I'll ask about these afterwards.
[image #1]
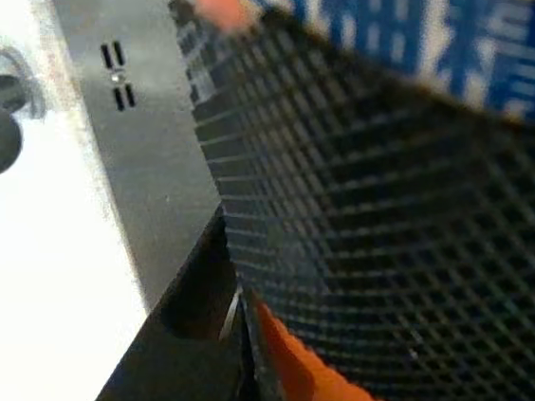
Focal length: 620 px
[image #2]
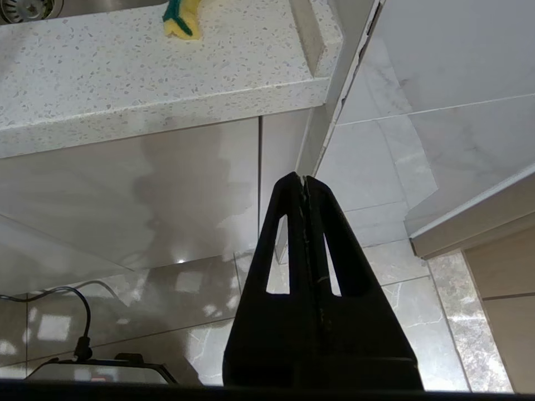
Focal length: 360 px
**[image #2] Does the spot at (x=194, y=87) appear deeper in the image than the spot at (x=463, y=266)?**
no

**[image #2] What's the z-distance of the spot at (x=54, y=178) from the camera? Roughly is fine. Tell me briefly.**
0.41 m.

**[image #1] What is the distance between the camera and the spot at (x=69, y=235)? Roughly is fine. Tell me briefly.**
That's 0.54 m.

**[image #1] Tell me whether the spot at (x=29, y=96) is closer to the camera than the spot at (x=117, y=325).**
yes

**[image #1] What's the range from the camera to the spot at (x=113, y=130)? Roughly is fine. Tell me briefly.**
The spot at (x=113, y=130) sits about 0.47 m away.

